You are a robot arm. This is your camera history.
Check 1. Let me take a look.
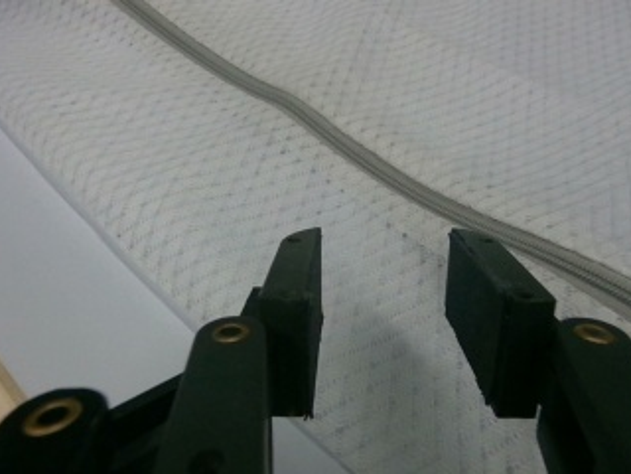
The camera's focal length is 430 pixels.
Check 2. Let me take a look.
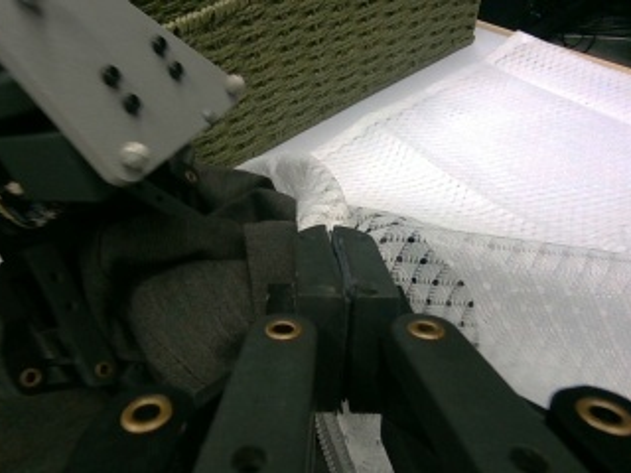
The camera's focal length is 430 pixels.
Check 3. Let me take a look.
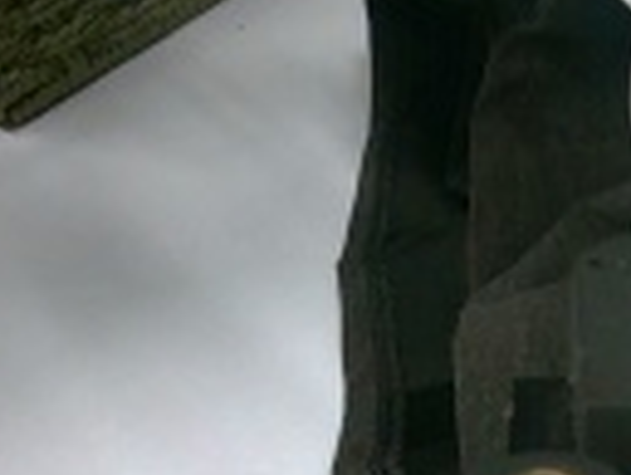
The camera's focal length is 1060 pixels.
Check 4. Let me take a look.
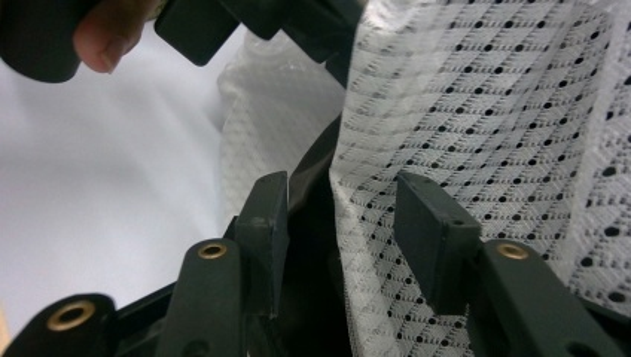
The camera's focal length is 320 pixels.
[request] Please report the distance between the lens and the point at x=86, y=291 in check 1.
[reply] approximately 16.0 centimetres
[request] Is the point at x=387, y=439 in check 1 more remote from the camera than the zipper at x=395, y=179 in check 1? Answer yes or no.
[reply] no
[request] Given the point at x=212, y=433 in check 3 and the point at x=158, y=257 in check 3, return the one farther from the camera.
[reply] the point at x=158, y=257 in check 3
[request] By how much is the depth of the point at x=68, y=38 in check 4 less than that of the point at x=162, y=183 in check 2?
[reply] 5.3 centimetres
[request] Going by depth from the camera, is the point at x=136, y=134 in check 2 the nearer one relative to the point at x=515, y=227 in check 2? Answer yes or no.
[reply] yes
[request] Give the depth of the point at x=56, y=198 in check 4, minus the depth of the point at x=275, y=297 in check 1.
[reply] 8.4 centimetres
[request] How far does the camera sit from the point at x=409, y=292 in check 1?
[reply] approximately 14.6 centimetres
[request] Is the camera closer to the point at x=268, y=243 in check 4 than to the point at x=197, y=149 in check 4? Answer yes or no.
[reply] yes
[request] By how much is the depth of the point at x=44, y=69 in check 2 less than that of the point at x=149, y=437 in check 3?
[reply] 20.0 centimetres
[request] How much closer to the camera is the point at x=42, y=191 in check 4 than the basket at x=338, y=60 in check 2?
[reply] 17.9 centimetres
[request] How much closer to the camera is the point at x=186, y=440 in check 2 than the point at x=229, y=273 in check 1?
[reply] 8.7 centimetres
